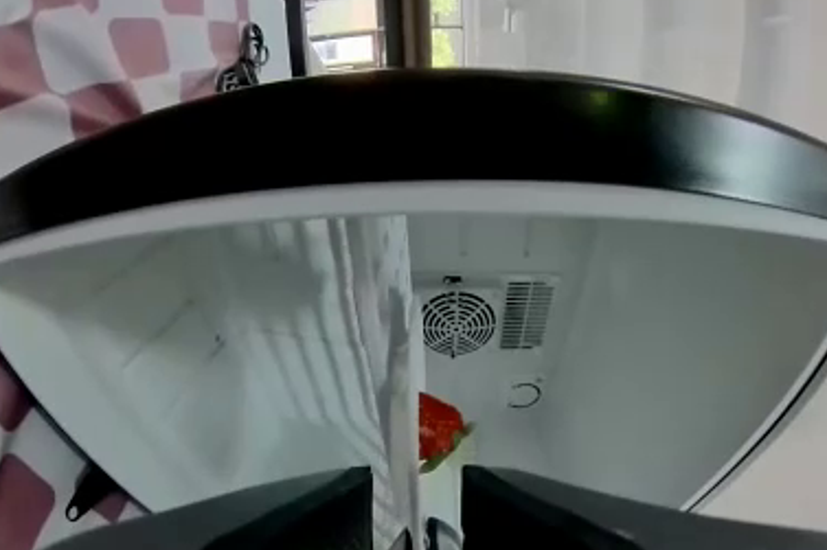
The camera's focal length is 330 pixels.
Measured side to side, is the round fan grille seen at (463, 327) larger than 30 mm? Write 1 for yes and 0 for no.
1
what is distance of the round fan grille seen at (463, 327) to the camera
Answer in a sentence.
The range from the camera to the round fan grille seen at (463, 327) is 12.8 in.
